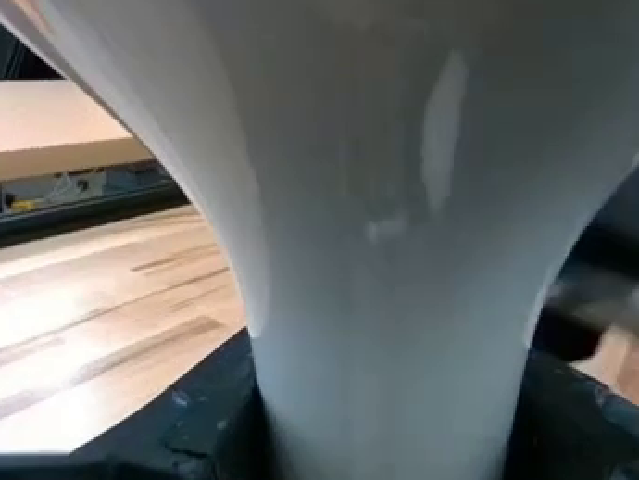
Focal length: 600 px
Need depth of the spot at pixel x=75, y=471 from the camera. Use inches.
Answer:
1.4 in or so.
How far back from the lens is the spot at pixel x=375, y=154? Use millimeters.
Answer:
The camera is 51 mm from the spot at pixel x=375, y=154.
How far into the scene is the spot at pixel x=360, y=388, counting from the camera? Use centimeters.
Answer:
6.4 cm.
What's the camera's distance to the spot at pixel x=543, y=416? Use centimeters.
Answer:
About 7.1 cm.
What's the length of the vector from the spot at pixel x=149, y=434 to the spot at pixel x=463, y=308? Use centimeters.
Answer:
Approximately 3.6 cm.
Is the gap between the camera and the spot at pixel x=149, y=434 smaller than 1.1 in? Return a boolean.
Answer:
false
